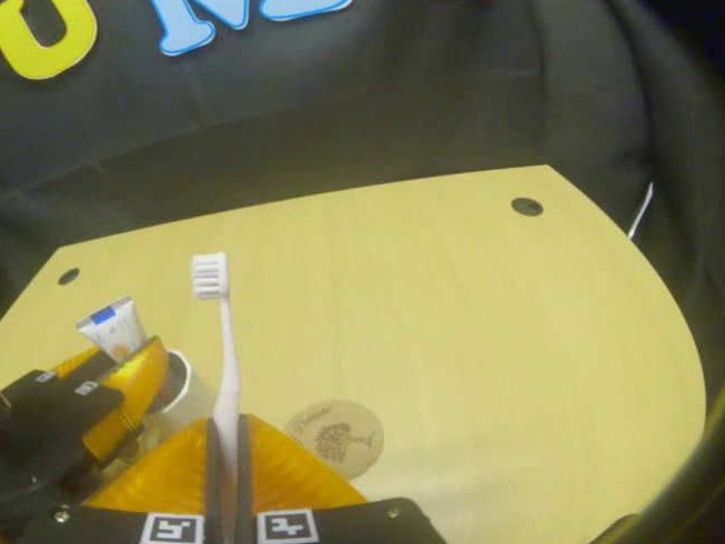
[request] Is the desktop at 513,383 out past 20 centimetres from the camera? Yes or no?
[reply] yes
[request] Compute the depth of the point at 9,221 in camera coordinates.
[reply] Depth: 62.4 centimetres.
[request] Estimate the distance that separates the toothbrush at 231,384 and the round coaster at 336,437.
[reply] That's roughly 18.9 centimetres.
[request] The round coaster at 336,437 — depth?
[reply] Close to 29.0 centimetres.
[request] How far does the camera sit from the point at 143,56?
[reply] 46.3 centimetres or so.
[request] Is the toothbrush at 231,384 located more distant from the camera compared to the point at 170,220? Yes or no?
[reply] no
